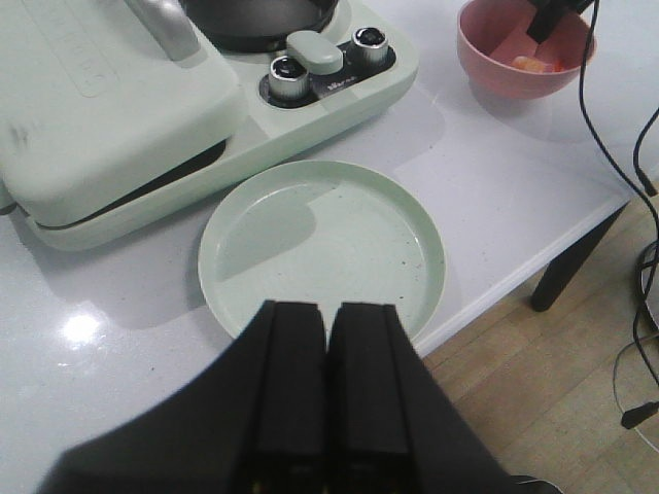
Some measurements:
1. Depth check: which is nearer the camera, the surface at (x=598, y=307) or the surface at (x=470, y=61)?
The surface at (x=470, y=61).
2. Depth check: which is nearer the camera, the surface at (x=632, y=348) or the surface at (x=148, y=190)?
The surface at (x=148, y=190).
3. Depth check: which is nearer the camera, the surface at (x=575, y=383) or the surface at (x=334, y=211)?
The surface at (x=334, y=211).
4. Quick check: how far is the surface at (x=334, y=211) from the surface at (x=515, y=178)?
17.3 cm.
5. Along the viewing direction, how far away is the surface at (x=515, y=178)?
46.2 cm.
